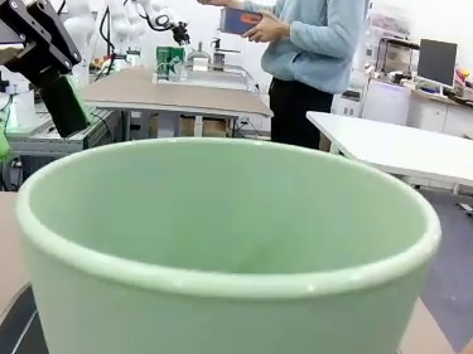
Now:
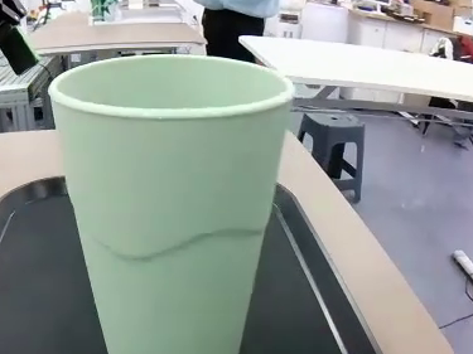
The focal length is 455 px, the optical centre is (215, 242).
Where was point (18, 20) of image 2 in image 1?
[69, 67]
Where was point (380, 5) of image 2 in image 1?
[442, 87]
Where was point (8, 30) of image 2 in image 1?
[54, 79]
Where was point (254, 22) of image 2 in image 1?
[323, 97]
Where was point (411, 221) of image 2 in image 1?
[460, 315]
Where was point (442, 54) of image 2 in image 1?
out of view
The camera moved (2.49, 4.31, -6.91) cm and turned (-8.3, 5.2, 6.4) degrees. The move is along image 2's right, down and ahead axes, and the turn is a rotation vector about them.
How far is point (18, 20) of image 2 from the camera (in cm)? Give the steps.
In image 1: (69, 67)
Lens distortion: too large to triangulate
Depth ≈ 32.0 cm
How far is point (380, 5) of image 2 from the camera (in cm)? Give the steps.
In image 1: (442, 87)
Lens distortion: too large to triangulate
Depth ≈ 315.0 cm
